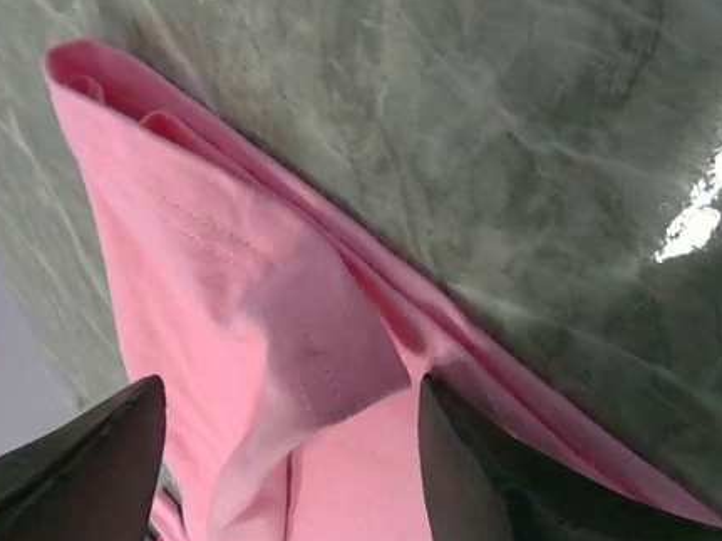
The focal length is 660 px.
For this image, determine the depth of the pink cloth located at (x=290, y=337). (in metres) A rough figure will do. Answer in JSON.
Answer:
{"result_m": 0.14}
